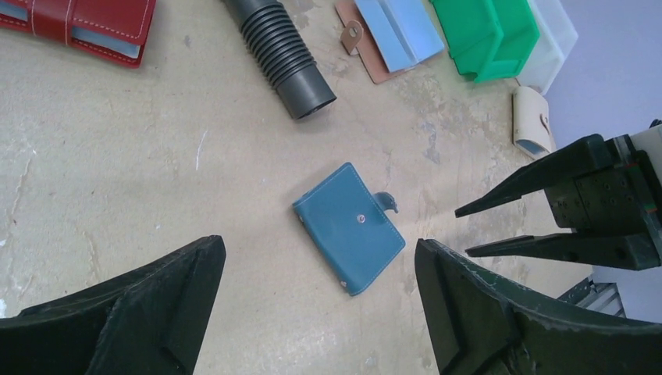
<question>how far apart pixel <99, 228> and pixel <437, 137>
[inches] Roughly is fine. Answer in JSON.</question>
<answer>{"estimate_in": 15}</answer>
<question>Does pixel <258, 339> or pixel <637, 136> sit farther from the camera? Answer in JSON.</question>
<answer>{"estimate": "pixel <258, 339>"}</answer>
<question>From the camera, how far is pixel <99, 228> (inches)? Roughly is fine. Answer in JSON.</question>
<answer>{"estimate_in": 9}</answer>
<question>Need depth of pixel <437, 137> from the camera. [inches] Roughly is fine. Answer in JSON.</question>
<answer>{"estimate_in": 18}</answer>
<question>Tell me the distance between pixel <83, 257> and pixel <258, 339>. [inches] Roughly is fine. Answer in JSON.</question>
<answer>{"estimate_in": 5}</answer>
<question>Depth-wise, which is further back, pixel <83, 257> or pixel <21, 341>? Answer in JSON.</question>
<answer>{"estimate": "pixel <83, 257>"}</answer>
